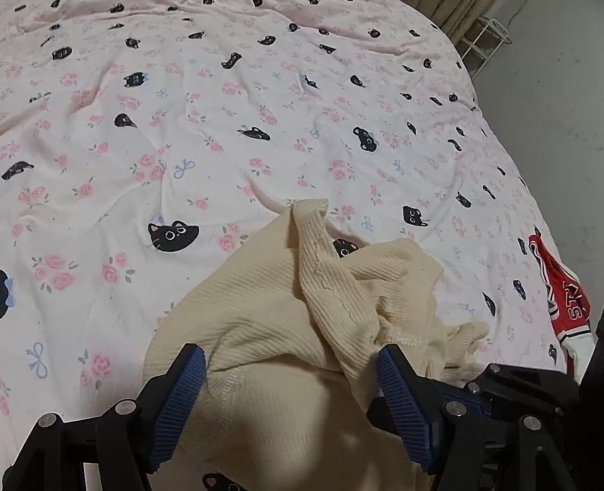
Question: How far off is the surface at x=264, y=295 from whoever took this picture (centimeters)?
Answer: 13 centimeters

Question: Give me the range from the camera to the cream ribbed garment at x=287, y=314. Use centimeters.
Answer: 13 centimeters

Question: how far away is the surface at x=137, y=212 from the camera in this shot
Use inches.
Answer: 6 inches

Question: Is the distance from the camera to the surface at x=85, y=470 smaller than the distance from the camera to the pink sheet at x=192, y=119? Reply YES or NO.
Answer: YES

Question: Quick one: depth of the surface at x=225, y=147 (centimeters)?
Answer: 24 centimeters

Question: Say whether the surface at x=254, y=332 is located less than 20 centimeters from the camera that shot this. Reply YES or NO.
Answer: YES

